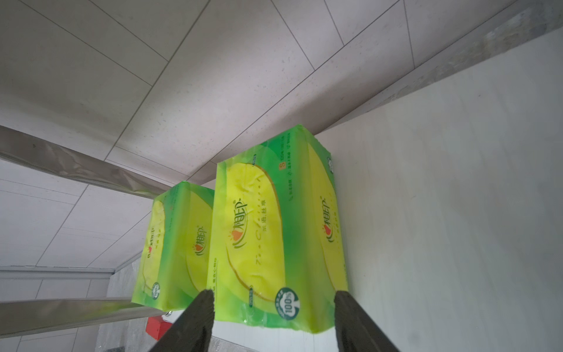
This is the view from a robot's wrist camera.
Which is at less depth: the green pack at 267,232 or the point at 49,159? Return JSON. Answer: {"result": "green pack at 267,232"}
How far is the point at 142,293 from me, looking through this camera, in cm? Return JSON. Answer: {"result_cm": 22.8}
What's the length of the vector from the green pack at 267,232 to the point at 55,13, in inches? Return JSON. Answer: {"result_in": 10.0}
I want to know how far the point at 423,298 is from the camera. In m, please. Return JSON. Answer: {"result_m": 0.124}
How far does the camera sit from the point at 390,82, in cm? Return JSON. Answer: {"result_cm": 25.7}
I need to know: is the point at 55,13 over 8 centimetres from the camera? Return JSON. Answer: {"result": true}
